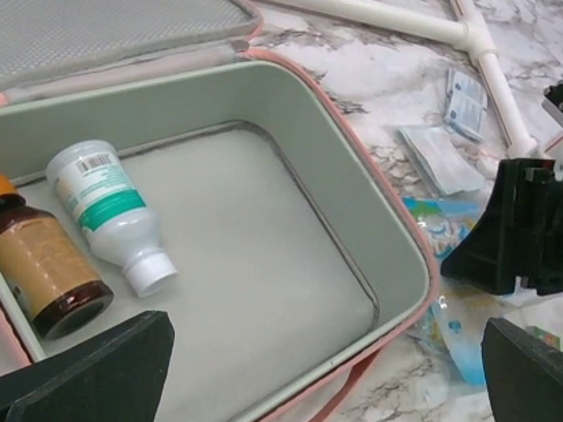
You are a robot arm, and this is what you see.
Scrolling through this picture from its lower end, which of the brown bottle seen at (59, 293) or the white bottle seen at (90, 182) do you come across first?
the brown bottle

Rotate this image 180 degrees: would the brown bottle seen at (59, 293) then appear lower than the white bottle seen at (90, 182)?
no

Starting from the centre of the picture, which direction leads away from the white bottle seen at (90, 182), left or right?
right

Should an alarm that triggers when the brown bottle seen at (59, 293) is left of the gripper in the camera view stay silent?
no

